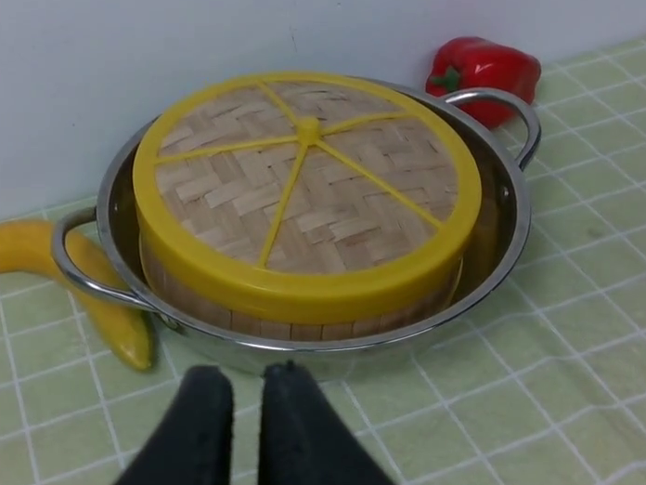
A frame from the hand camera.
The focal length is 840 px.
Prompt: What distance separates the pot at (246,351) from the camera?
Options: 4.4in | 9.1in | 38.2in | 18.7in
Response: 18.7in

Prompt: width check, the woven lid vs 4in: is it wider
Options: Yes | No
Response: Yes

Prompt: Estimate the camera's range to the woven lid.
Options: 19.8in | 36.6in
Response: 19.8in

